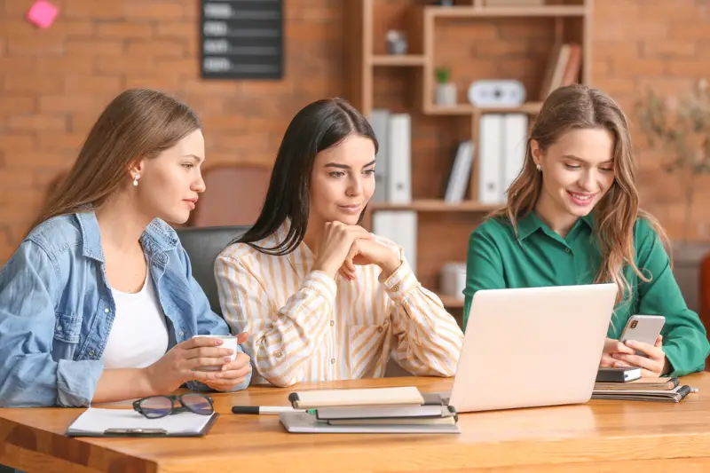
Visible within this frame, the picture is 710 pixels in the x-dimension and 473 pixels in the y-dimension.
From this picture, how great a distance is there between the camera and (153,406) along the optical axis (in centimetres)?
283

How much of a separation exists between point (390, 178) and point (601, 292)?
4.89 m

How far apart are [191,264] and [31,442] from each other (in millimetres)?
1384

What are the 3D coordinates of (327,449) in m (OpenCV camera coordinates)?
(-0.04, 0.31, 2.59)

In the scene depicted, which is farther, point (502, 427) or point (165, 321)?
point (165, 321)

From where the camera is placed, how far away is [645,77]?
8.49m

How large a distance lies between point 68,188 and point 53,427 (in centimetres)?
77

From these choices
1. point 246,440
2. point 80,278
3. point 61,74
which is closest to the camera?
point 246,440

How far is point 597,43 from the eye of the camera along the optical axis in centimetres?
843

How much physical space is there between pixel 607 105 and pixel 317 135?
0.76 meters

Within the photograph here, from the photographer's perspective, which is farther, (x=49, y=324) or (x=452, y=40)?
(x=452, y=40)

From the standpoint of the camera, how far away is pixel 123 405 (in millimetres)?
3033

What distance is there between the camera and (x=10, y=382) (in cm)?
299

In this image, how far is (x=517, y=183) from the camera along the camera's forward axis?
429cm

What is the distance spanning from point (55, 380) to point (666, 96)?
5909mm

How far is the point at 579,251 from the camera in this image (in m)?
4.23

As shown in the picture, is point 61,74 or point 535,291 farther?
point 61,74

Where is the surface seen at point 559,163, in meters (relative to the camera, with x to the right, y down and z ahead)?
(0.47, -0.17, 4.05)

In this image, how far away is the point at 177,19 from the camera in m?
8.05

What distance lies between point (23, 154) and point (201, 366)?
16.9ft

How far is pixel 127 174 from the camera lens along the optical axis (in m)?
3.40

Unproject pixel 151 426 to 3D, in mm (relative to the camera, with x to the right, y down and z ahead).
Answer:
(-315, 293, 2731)

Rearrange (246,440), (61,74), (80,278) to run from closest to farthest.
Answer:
(246,440)
(80,278)
(61,74)
